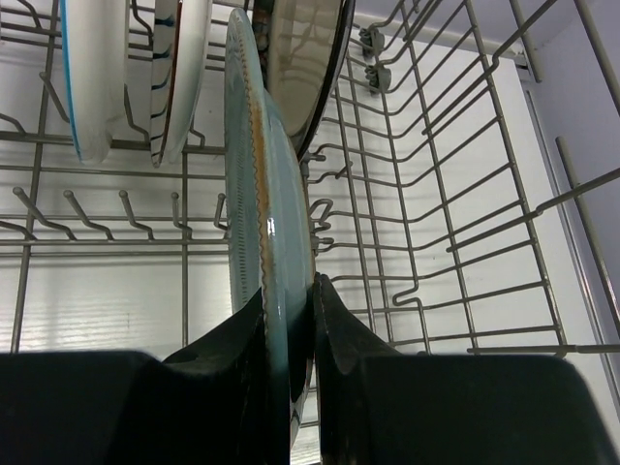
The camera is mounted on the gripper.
From where the camera sits, does the spot at pixel (431, 348) lie nearer than the spot at pixel (67, 210)?
nope

Report the depth value at the spot at pixel (197, 40). Answer in cm. Just the number.
18

Compared with the spot at pixel (158, 347), is the spot at pixel (557, 263) closer to the camera?
nope

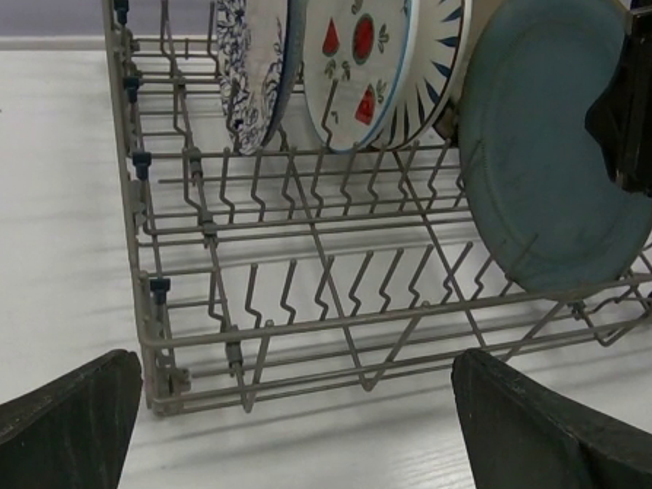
From where the camera sits, does the spot at pixel (185, 32) lie nearer than the spot at pixel (270, 222)?
nope

Report the depth value at the spot at pixel (263, 66). Answer in cm. Just the number.
44

Compared with the spot at pixel (309, 359), is the spot at pixel (127, 415) closer to the camera?
yep

